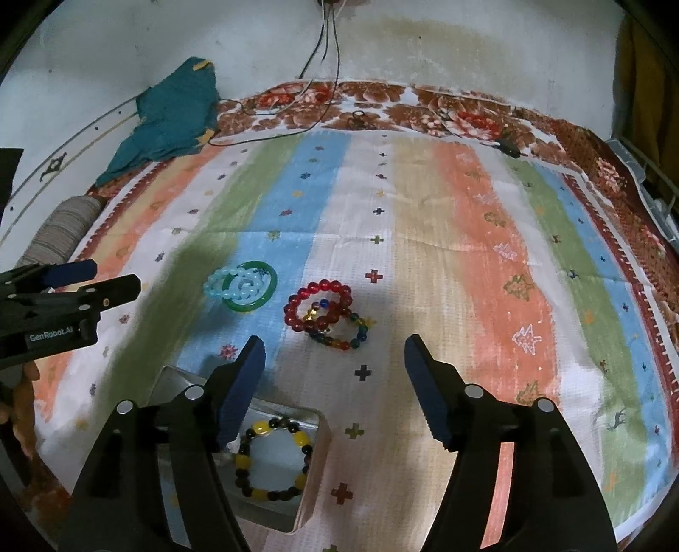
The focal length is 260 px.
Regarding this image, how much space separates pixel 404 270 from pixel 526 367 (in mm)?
183

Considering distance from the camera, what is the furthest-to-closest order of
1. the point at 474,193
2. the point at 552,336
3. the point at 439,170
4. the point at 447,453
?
the point at 439,170 > the point at 474,193 > the point at 552,336 > the point at 447,453

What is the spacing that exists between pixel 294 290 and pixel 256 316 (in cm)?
5.3

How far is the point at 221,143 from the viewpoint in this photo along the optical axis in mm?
624

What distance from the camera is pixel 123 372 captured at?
219 mm

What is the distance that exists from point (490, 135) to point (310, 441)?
2.649 feet

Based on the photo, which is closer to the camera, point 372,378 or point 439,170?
point 372,378

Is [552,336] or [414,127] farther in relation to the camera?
[414,127]

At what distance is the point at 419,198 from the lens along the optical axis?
1.294 feet

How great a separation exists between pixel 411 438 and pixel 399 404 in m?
0.034

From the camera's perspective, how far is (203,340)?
258mm

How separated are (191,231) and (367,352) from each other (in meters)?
0.337

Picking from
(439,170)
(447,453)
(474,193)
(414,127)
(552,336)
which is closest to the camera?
(447,453)

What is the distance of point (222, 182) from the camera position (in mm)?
471

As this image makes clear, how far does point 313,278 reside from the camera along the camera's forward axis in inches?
11.96

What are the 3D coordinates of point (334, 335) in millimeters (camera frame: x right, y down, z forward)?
(-4, 58, 257)

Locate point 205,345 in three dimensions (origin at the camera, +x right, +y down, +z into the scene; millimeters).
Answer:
(-147, 75, 254)

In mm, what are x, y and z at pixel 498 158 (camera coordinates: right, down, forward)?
(387, -289, 503)

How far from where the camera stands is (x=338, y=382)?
22.7cm

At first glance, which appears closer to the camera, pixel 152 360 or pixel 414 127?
pixel 152 360

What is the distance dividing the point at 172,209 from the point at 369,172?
391 mm

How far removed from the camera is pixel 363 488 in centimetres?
15.8

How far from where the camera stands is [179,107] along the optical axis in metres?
0.647
